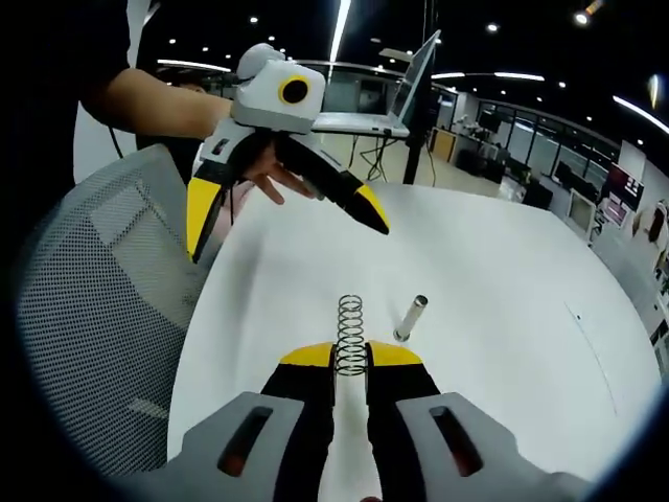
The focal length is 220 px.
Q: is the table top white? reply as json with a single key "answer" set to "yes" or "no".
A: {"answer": "yes"}
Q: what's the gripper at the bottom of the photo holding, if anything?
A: it's holding a thin metal coil spring between its yellow tips.
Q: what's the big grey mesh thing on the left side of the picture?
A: a mesh office chair
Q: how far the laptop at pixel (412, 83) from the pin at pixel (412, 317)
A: 44.0 cm
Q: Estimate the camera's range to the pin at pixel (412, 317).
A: 17.9 cm
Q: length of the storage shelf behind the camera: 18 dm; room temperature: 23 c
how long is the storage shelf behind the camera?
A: the storage shelf behind the camera is 18 dm long.
